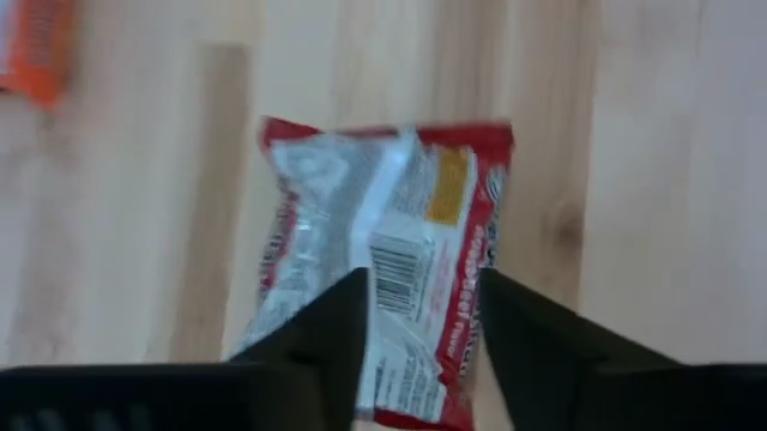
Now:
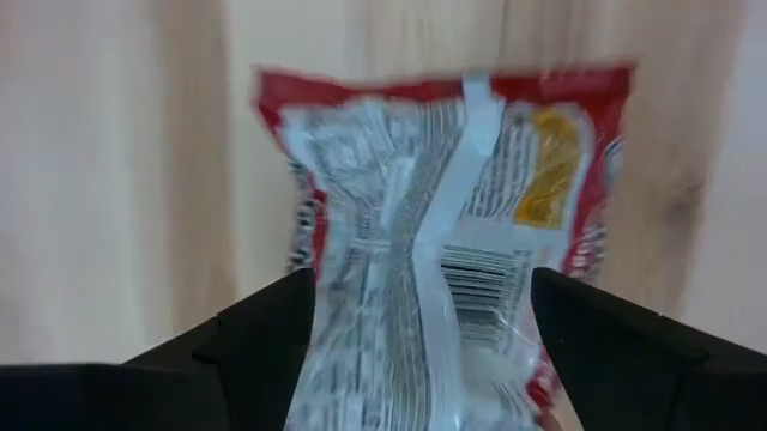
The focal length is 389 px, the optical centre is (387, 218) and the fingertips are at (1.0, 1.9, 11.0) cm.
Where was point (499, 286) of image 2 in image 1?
[412, 267]
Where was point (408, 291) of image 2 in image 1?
[343, 262]
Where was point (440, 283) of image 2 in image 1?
[367, 258]
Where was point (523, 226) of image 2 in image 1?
[430, 223]
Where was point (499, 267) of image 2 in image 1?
[412, 252]
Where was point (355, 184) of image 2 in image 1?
[316, 188]
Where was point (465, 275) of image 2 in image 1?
[387, 256]
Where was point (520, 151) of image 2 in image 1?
[428, 171]
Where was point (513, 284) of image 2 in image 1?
[423, 266]
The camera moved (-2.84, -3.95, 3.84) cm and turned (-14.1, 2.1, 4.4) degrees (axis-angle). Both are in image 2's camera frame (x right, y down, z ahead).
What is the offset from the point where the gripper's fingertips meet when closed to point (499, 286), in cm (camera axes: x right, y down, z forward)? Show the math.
Same point in image 1: (412, 267)
Lens distortion: small
With the camera's turn undone = (412, 267) rotated by (14.1, -2.1, -4.4) degrees = (398, 169)
Disparity in y = 169 - 286 = -117 px
Pixels from centre = 169 - 218 = -49 px
Depth = (focal length * move down - pixels from centre * move ahead) / disparity = (389 * (-3.95) - (-49) * 3.84) / (-117) = (-1536.55 - (-188.16)) / (-117) = -1348.39 / (-117) = 11.5 cm
Right of the camera = (x - centre x) * depth / focal length = (499 - 387) * 11.5 / 389 = 3.3 cm
Down from the camera = (y - centre y) * depth / focal length = (286 - 218) * 11.5 / 389 = 2.0 cm
Offset = (right, down, depth) - fingertips = (3.3, 2.0, 11.5) - (1.0, 1.9, 11.0) = (2.3, 0.1, 0.5) cm
Between the fingers? maybe
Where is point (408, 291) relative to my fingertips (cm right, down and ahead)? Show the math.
Same point in image 1: (343, 262)
Lens distortion: small
With the camera's turn undone = (343, 262) rotated by (14.1, -2.1, -4.4) degrees = (328, 170)
Disparity in y = 170 - 291 = -121 px
Pixels from centre = 170 - 218 = -48 px
Depth = (focal length * move down - pixels from centre * move ahead) / disparity = (389 * (-3.95) - (-48) * 3.84) / (-121) = (-1536.55 - (-184.32)) / (-121) = -1352.23 / (-121) = 11.2 cm
Right of the camera = (x - centre x) * depth / focal length = (408 - 387) * 11.2 / 389 = 0.6 cm
Down from the camera = (y - centre y) * depth / focal length = (291 - 218) * 11.2 / 389 = 2.1 cm
Offset = (right, down, depth) - fingertips = (0.6, 2.1, 11.2) - (1.0, 1.9, 11.0) = (-0.4, 0.2, 0.2) cm
Between the fingers? yes
